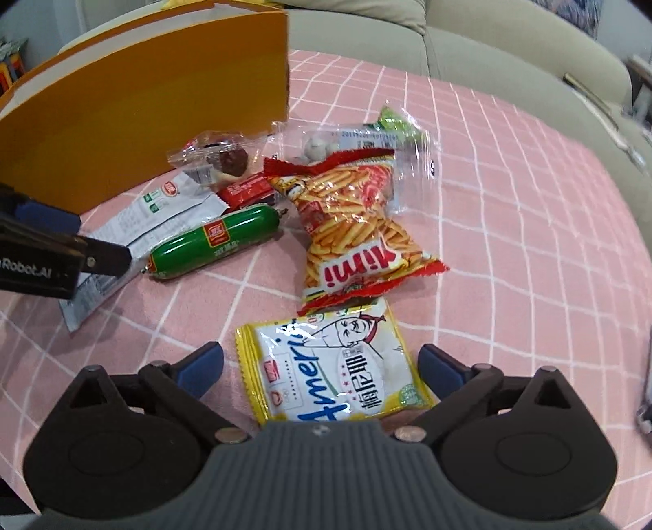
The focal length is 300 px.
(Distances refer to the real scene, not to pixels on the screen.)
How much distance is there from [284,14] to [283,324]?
218mm

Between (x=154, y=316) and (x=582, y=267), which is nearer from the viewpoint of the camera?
(x=154, y=316)

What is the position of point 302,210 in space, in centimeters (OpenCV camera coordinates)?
(-1.0, -3.3, 15.2)

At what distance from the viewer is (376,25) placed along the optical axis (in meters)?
0.55

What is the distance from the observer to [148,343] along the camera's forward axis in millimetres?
150

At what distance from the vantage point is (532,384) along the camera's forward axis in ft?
0.23

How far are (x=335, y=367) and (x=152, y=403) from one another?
82 mm

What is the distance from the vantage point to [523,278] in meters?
0.19

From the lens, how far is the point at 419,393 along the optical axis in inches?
5.17

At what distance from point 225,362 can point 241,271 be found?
0.185 feet

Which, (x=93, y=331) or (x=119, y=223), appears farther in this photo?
(x=119, y=223)

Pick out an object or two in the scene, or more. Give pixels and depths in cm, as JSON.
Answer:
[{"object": "yellow packet", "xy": [330, 366], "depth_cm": 13.5}, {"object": "pink checked cloth", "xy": [530, 228], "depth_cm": 21.7}, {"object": "beige sofa", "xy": [468, 45], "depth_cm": 58.7}, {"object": "box", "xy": [142, 110], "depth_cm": 16.7}]

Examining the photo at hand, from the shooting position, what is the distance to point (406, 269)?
15.6 centimetres

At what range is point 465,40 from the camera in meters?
0.62

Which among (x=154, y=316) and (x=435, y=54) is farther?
(x=435, y=54)

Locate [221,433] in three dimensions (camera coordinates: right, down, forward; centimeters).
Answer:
(-2.2, 3.4, 5.6)

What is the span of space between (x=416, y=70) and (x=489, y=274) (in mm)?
445

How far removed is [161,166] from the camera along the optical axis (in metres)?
0.21
